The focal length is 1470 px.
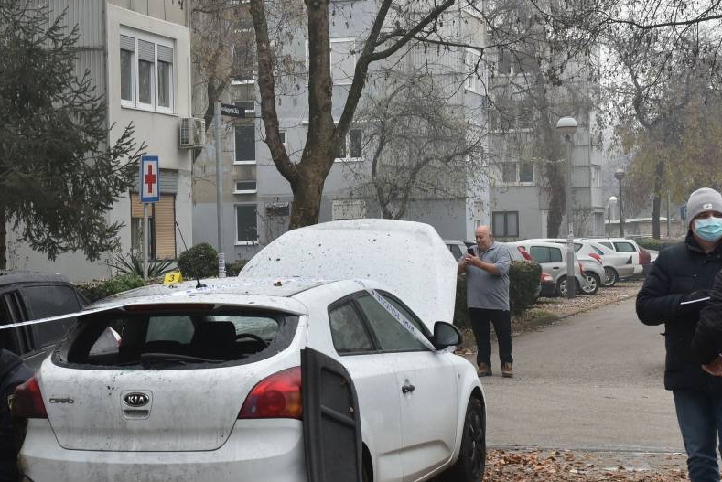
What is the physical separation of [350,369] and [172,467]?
129 centimetres

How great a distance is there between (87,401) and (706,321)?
3.18m

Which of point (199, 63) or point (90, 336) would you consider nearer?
point (90, 336)

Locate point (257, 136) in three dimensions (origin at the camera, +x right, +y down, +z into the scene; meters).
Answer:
(-4.33, -4.37, 61.53)

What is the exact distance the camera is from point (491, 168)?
6474 cm

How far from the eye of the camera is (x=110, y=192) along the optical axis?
85.6 feet

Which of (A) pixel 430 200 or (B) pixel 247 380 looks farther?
(A) pixel 430 200

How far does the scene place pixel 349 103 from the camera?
26.0 meters

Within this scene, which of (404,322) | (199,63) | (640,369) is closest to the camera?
(404,322)

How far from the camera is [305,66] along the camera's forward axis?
55.9m

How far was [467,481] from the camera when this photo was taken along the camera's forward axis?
10.3 m

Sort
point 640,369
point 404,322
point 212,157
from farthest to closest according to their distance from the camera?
1. point 212,157
2. point 640,369
3. point 404,322

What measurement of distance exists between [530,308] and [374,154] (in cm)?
1895

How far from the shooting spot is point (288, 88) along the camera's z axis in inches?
2412

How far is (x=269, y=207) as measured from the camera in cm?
6074

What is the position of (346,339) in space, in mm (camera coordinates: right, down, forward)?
(-86, 569, 8490)

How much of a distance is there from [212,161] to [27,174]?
38.7 metres

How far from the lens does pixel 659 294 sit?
8219 millimetres

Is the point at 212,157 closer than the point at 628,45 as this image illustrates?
No

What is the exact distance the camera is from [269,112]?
80.2 feet

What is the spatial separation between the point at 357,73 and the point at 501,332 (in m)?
7.72

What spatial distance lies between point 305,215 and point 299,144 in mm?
38893

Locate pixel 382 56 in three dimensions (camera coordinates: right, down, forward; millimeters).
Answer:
(366, -3143, 25148)
